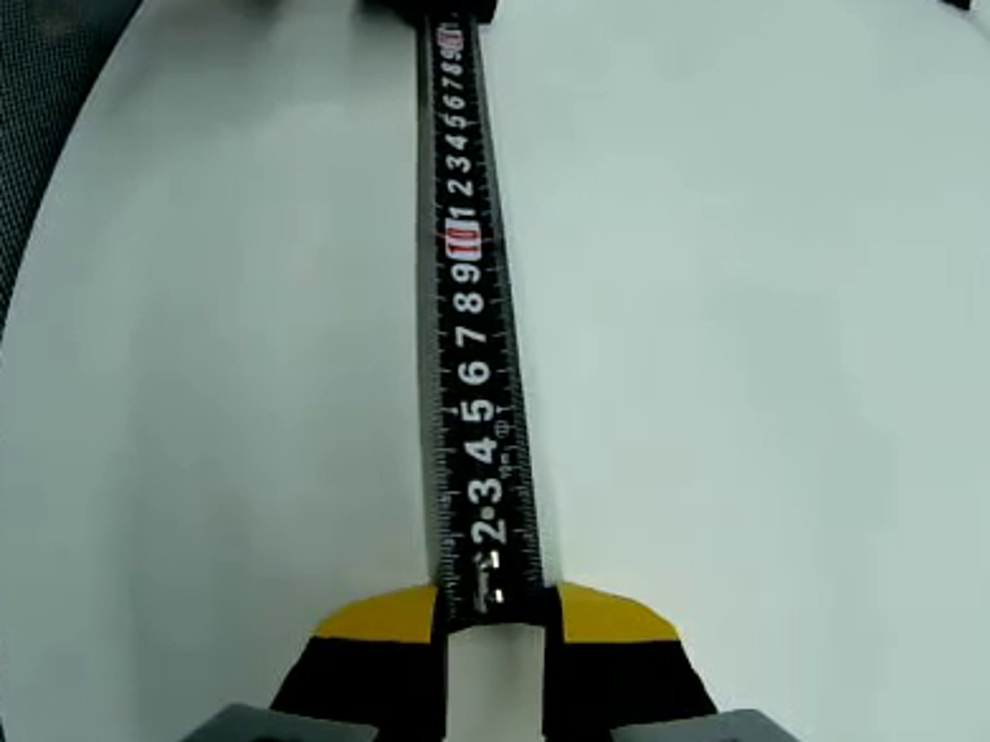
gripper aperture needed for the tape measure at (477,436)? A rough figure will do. 2 centimetres
